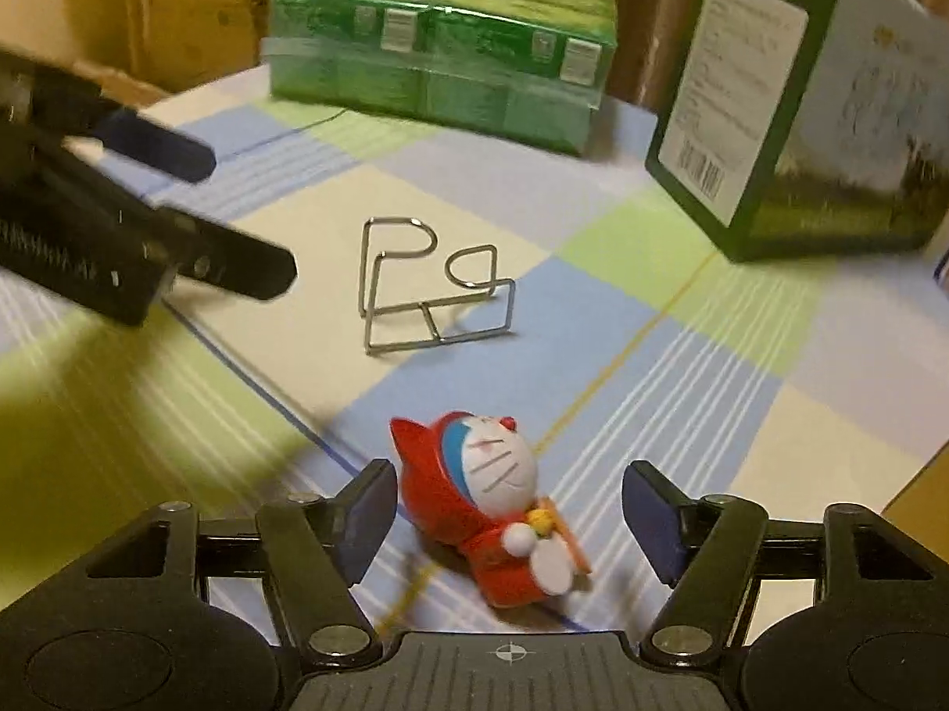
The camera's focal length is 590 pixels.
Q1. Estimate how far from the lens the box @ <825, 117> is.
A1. 29.6 centimeters

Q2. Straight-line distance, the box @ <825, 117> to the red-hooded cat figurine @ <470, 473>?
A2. 29.2 centimeters

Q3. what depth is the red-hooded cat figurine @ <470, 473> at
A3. 16.6 centimeters

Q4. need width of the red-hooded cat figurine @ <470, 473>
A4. 3.9 centimeters

